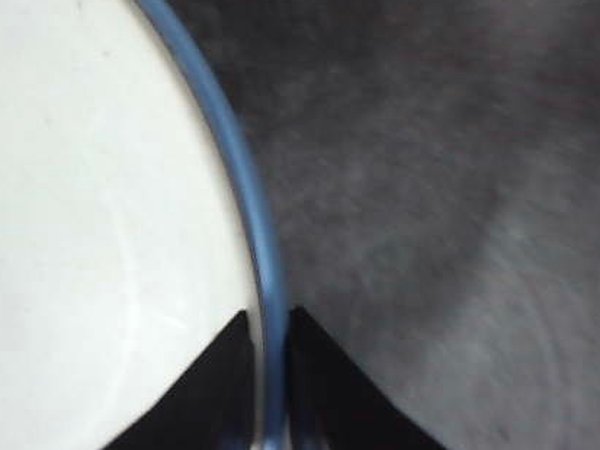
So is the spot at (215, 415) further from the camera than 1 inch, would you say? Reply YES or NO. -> YES.
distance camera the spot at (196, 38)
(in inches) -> 7.5 inches.
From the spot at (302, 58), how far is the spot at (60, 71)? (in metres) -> 0.068 metres.
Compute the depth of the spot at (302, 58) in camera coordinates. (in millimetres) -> 178 millimetres.
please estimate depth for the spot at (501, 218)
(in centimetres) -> 16.7 centimetres.
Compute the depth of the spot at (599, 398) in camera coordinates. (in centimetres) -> 16.6 centimetres.
